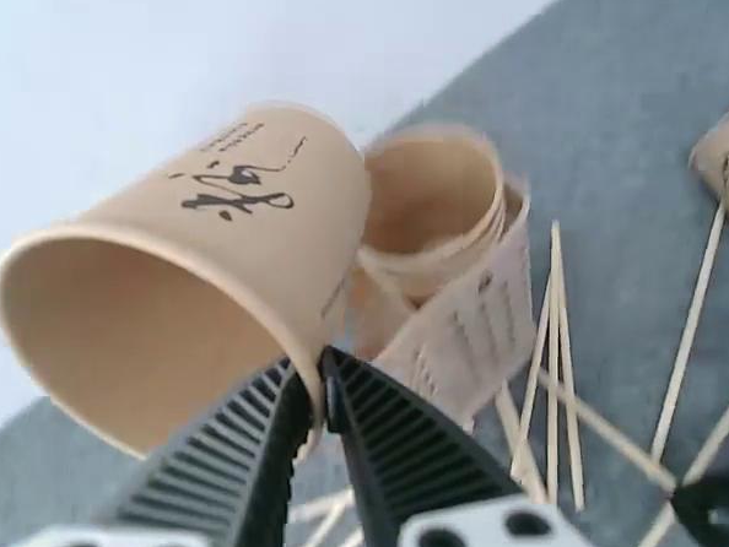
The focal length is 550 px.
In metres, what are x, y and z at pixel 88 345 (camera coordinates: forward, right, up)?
(0.150, -0.075, -0.019)

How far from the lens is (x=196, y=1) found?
386mm

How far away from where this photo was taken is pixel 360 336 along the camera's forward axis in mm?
401

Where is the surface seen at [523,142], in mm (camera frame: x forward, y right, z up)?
(462, 132, 109)

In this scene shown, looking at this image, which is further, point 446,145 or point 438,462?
point 446,145

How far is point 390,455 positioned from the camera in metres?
0.092

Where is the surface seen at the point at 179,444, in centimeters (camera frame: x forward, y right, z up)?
(9.3, -3.1, -2.9)

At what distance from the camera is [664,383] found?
1.134 feet

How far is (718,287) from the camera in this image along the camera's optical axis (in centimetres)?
36.1

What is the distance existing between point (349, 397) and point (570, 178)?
377 millimetres

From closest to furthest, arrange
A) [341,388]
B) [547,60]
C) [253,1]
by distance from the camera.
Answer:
1. [341,388]
2. [253,1]
3. [547,60]

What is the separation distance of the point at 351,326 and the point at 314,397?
28.9 centimetres

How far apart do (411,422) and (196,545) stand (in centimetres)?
4.1

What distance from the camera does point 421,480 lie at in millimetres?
87

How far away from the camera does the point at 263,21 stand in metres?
0.423

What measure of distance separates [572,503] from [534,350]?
9.7 centimetres

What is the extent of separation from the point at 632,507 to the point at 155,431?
0.286 meters

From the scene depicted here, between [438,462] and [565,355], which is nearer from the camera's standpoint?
[438,462]

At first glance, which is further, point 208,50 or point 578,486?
point 208,50

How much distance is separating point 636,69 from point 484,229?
0.304 m

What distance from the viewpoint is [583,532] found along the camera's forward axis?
325mm

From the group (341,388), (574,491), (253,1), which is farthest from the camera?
(253,1)

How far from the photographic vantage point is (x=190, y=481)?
0.282 feet
